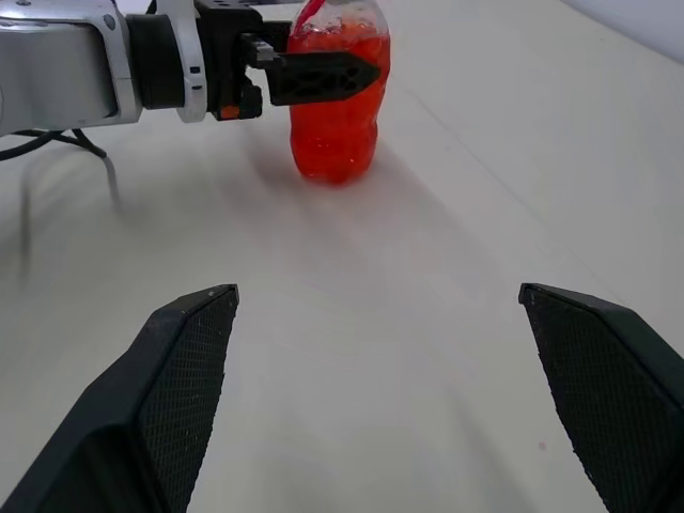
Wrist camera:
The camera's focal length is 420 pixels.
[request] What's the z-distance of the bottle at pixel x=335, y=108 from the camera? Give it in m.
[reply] The bottle at pixel x=335, y=108 sits about 0.272 meters away.
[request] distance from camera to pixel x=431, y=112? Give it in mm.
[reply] Depth: 416 millimeters.
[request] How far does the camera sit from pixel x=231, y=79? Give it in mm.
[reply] About 234 millimeters.
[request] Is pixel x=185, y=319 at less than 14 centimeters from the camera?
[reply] yes
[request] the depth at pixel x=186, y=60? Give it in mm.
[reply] The depth is 216 millimeters.
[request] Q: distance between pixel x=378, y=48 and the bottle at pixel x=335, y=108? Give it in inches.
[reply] Just about 1.7 inches.
